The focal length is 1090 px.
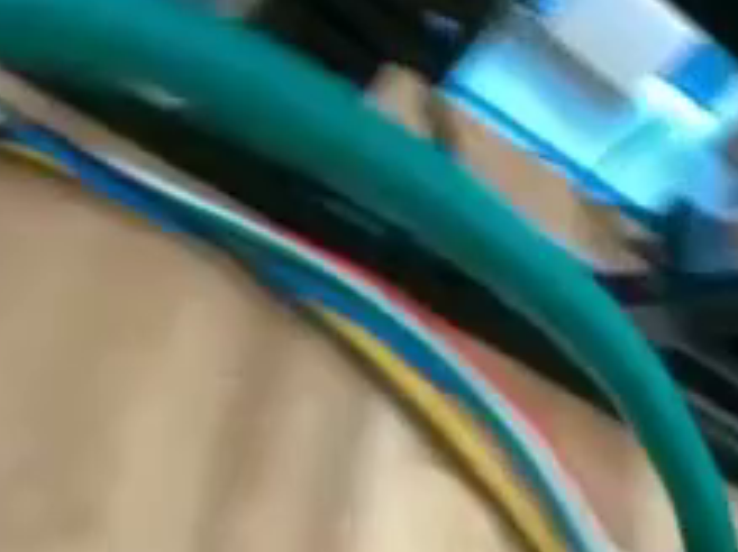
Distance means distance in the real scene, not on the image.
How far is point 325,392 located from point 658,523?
164 millimetres

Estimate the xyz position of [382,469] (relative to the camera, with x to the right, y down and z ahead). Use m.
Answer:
(0.005, 0.068, 0.388)

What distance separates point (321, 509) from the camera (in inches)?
14.22

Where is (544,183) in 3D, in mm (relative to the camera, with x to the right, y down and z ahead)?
(94, -49, 583)

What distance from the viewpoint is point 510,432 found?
16.87 inches

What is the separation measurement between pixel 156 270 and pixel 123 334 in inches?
1.38

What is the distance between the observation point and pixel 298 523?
1.154 feet

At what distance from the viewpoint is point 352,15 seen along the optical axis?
15.71 inches

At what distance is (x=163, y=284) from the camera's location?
39.4 cm

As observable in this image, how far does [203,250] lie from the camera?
41.5 centimetres

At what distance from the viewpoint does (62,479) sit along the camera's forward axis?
319 mm

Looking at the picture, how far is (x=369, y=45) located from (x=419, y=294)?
10.0cm

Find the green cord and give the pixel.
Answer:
[358, 156]

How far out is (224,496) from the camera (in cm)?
34.4
